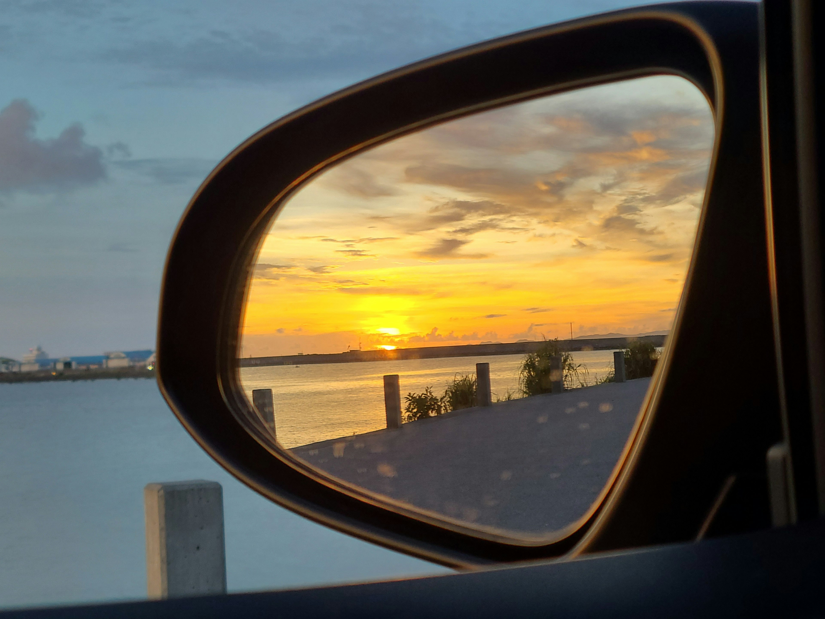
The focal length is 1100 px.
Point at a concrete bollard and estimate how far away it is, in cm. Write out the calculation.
Pixel: (185, 539)
Edges: (184, 481), (185, 595)
Span in the image = √((185 − 184)² + (595 − 481)²) = 114 px
True span ≈ 30.0 cm
Distance = focal length × true span / span in the image = 1100 × 30.0 / 114 = 289.5 cm
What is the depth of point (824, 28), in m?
1.08
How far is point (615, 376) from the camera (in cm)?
134.6
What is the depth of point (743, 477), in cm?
119.5
